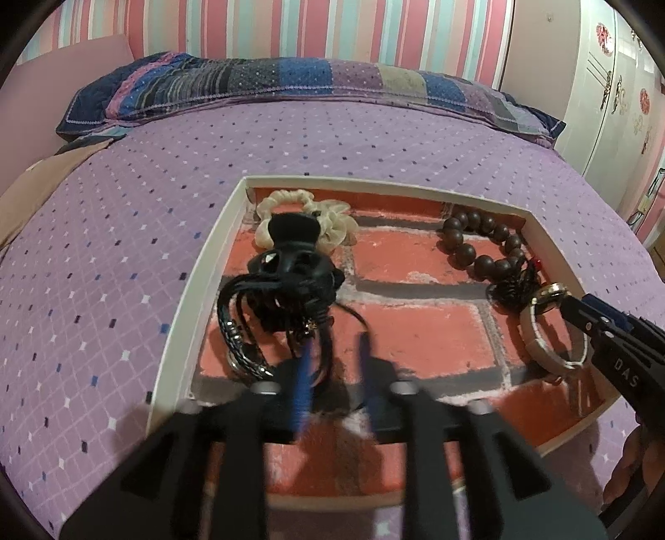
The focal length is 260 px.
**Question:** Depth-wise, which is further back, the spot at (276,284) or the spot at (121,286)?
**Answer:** the spot at (121,286)

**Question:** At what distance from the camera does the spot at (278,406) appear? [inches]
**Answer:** roughly 2.7 inches

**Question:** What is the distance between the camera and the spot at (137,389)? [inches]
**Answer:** roughly 4.6 inches

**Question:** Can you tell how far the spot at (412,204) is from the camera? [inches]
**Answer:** roughly 9.7 inches

